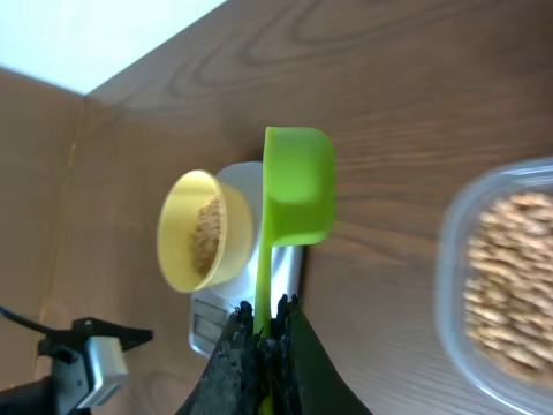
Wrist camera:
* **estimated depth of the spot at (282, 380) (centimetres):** 6.7
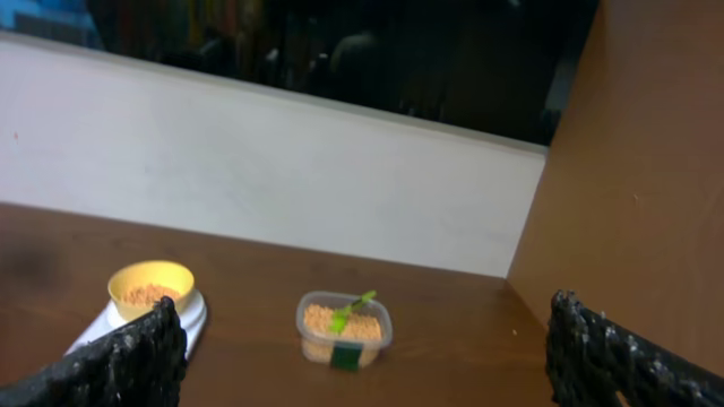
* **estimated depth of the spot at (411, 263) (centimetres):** 100.6
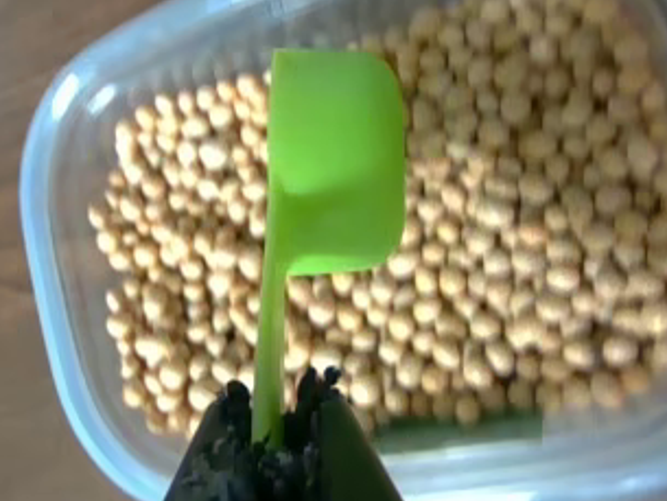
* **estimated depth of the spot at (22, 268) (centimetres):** 27.1
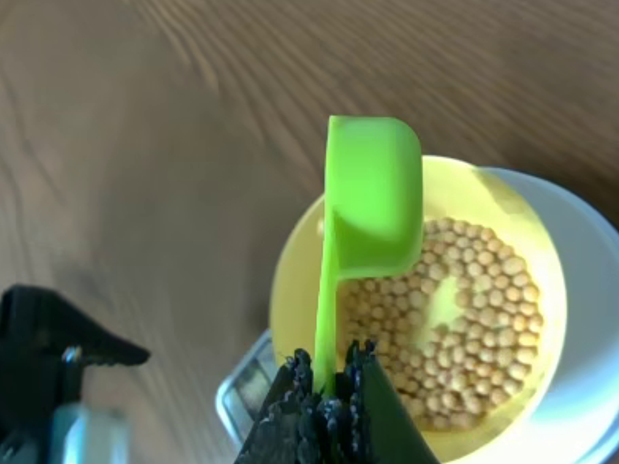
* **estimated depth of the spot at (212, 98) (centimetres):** 42.5
